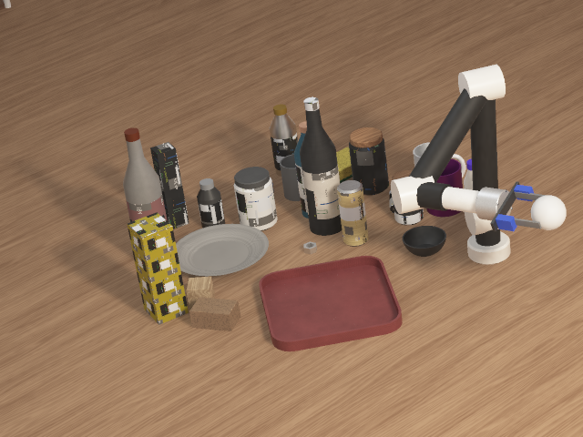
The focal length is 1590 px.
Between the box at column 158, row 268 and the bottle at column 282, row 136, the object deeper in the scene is the bottle.
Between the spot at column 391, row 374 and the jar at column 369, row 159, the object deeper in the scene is the jar at column 369, row 159.
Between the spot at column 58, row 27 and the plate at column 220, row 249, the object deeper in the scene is the spot at column 58, row 27.
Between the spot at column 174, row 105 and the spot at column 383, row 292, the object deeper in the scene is the spot at column 174, row 105.
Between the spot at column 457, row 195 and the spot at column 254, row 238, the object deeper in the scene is the spot at column 254, row 238.
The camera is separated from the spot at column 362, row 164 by 3.5m.
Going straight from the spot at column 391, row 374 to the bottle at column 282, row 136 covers 0.8m.
